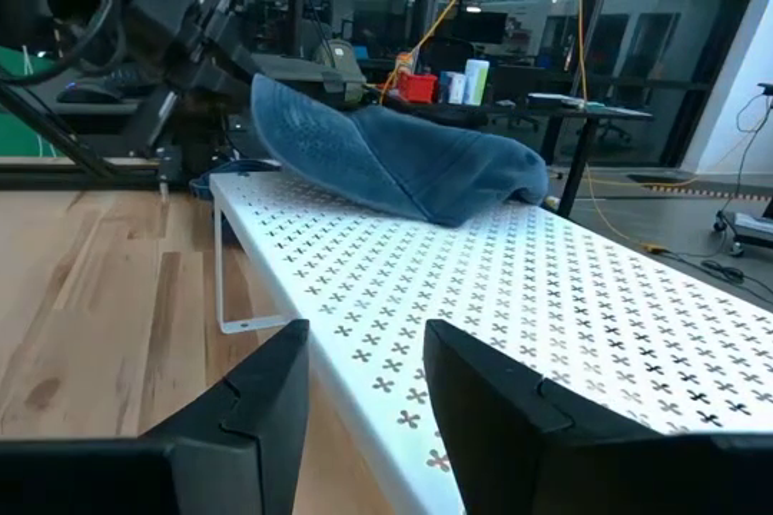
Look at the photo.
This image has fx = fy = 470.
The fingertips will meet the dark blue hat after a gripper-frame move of 5.2 centimeters to the right, 0.5 centimeters up and 18.9 centimeters forward.
